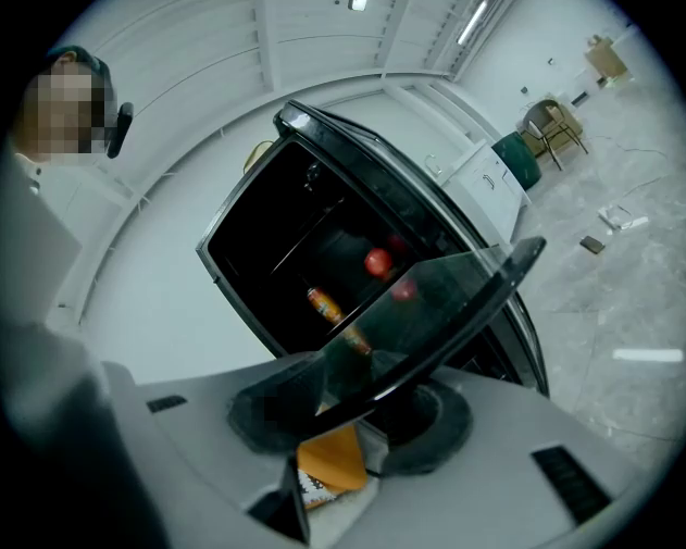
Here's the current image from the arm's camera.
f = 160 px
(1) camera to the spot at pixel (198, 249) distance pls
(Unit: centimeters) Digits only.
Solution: 32.0
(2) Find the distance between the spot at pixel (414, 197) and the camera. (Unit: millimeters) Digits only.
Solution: 193
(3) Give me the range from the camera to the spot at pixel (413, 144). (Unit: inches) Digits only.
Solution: 62.9
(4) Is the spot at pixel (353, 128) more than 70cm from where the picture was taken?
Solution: no
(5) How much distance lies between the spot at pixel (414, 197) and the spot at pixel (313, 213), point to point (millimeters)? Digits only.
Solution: 336
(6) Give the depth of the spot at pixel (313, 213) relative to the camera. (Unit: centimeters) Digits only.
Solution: 46.5
